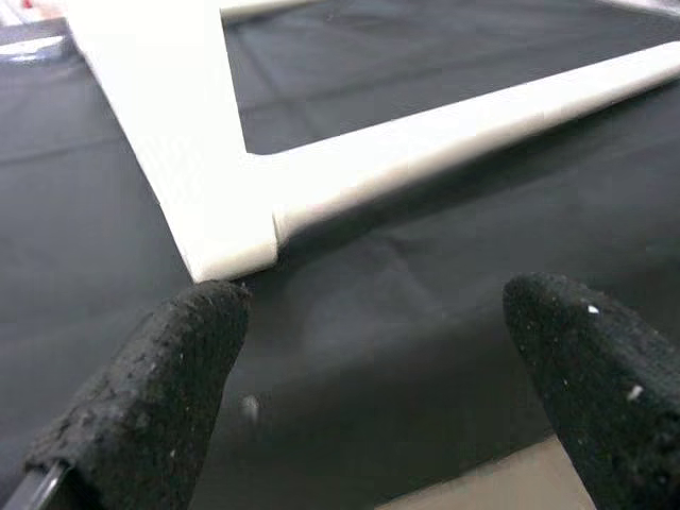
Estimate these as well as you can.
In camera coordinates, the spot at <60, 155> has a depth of 30.3 cm.
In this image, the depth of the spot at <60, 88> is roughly 40.8 cm.
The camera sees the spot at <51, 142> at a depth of 31.9 cm.
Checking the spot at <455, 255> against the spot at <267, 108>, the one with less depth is the spot at <455, 255>.
